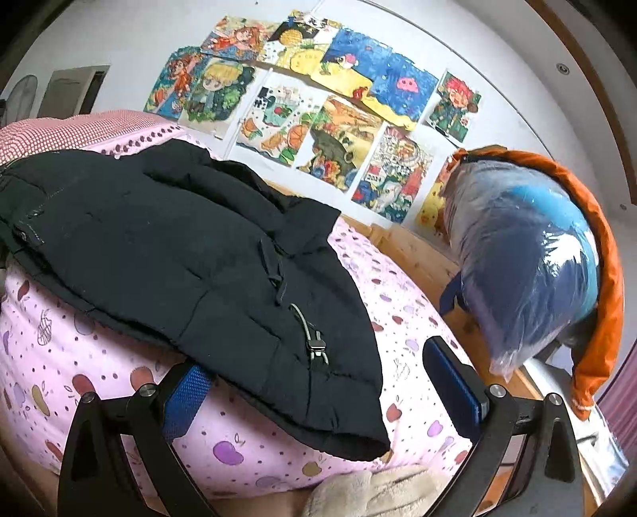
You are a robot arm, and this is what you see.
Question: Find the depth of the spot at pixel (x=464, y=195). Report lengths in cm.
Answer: 47 centimetres

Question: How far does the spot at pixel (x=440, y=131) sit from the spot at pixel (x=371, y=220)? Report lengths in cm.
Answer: 54 centimetres

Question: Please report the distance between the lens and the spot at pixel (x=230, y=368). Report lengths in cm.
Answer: 10 centimetres

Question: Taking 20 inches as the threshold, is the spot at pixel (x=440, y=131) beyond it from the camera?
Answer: Yes

